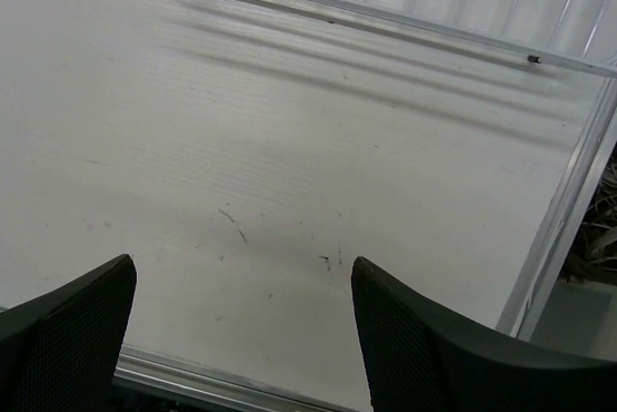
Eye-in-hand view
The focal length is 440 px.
(1) The dish rack at (539, 2): nearer than 0.6 meters to the end effector's fingertips?
Solution: Yes
